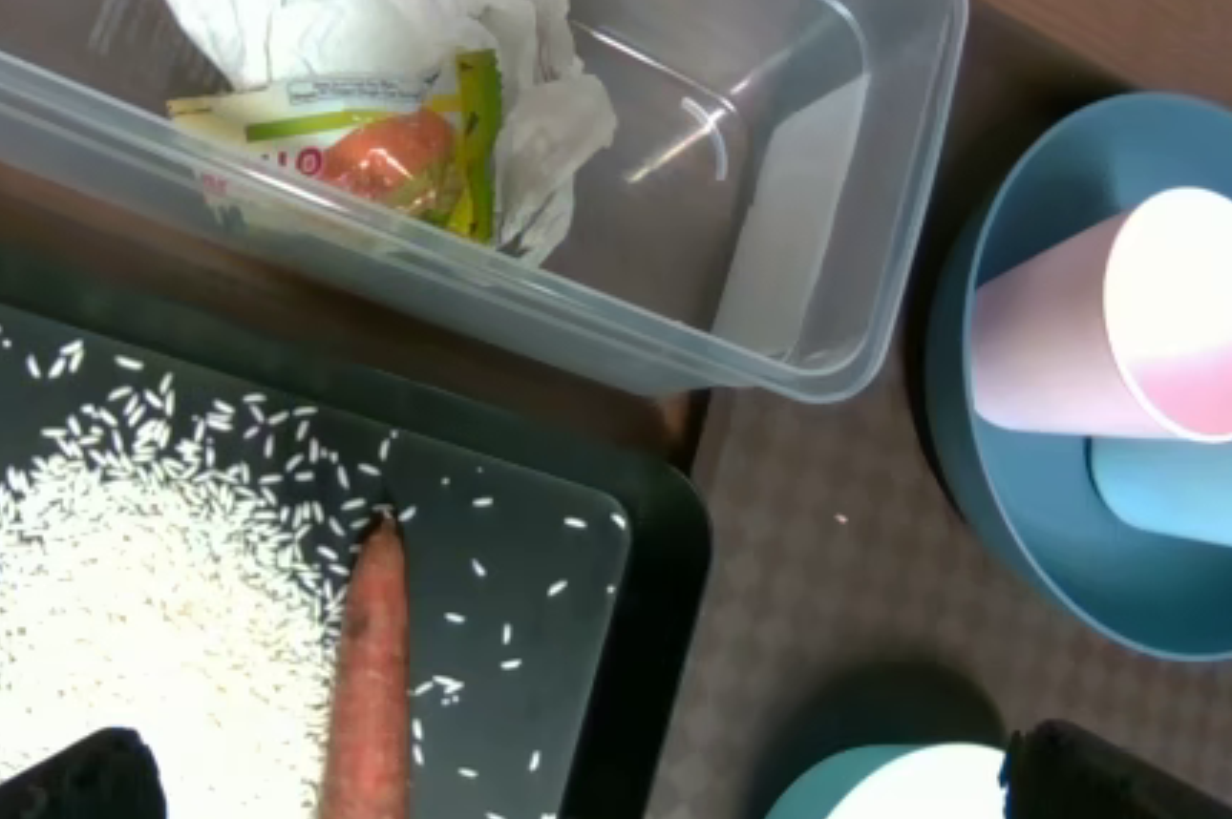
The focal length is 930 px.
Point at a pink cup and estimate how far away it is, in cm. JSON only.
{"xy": [1196, 304], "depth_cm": 29.8}
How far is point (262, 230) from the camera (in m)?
0.247
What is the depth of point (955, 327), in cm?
30.2
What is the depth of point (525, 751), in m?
0.291
